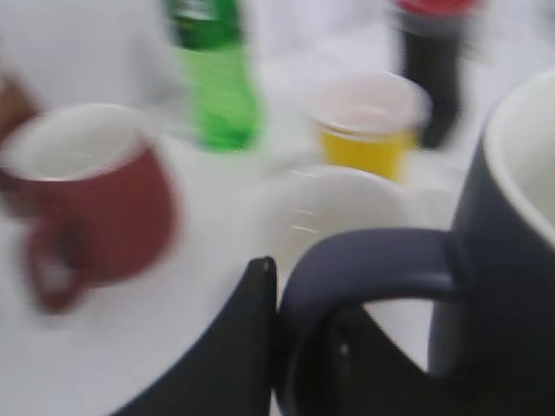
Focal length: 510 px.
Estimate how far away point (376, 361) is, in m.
0.076
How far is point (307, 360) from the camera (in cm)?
9.3
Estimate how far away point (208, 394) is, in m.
0.067
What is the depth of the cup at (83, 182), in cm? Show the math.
Actual span ≈ 11.3 cm
Edges: (61, 109), (114, 280)
Span in pixels = sqrt((114 - 61)^2 + (280 - 109)^2) = 179 px
Depth = focal length * actual span / span in pixels = 510 * 11.3 / 179 = 32.2 cm
